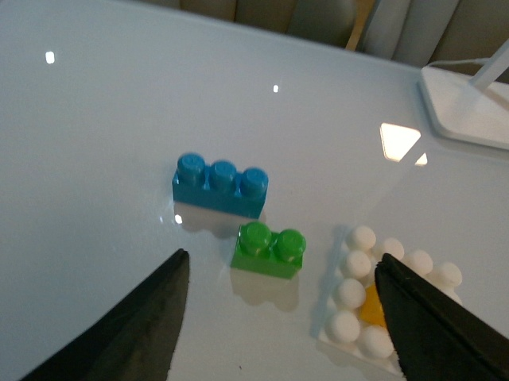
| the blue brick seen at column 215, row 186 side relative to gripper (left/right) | left |
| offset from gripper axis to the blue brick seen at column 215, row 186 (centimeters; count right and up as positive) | [-4.6, -7.8] |
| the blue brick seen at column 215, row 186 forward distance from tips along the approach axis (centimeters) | 19.4 |
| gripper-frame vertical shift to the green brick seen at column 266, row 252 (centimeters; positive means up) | -11.6 |
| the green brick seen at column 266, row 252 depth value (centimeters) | 28.2 |
